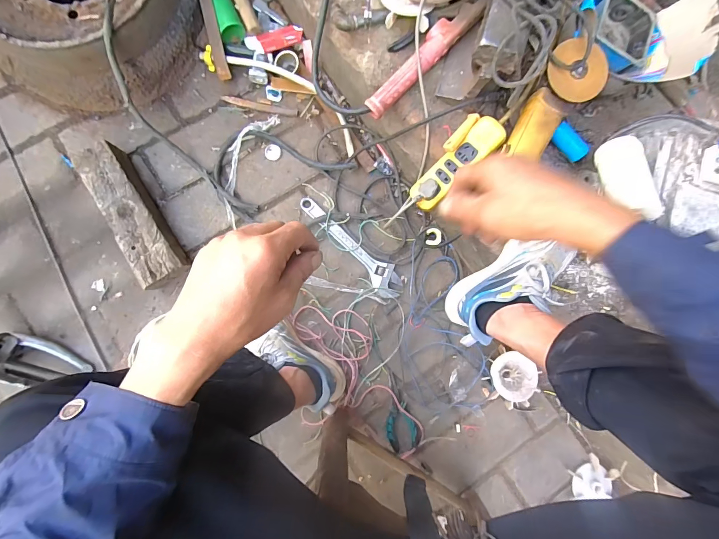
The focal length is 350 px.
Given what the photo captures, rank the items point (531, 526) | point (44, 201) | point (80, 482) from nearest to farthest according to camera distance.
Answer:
point (80, 482)
point (531, 526)
point (44, 201)

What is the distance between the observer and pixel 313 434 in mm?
738

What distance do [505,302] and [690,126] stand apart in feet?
1.159

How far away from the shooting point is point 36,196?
73.6 cm

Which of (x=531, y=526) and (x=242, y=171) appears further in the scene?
(x=242, y=171)

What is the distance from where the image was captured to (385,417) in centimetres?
74.6

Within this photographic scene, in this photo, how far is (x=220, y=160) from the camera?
76.9cm

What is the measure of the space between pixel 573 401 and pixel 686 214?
1.008 ft

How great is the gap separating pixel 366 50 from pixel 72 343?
83.6 cm

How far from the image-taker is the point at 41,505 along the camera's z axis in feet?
0.674

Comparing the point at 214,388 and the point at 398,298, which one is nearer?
the point at 214,388

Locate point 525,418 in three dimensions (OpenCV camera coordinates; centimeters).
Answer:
(37.2, 33.4, 77.6)

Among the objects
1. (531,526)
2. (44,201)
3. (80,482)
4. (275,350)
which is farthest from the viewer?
(44,201)

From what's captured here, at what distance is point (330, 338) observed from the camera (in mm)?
749

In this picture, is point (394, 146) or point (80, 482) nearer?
point (80, 482)

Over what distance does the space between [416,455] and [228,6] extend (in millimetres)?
1067

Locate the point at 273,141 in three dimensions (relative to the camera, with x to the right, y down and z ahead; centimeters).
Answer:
(-19.6, -29.1, 78.5)

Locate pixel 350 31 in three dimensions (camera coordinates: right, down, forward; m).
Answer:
(-0.018, -0.454, 0.660)

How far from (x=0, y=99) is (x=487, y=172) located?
1039 mm

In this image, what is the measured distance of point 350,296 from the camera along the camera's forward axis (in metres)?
0.759

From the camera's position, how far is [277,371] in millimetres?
585

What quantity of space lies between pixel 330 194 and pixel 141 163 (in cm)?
42.3

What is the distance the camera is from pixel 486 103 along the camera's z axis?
2.085ft
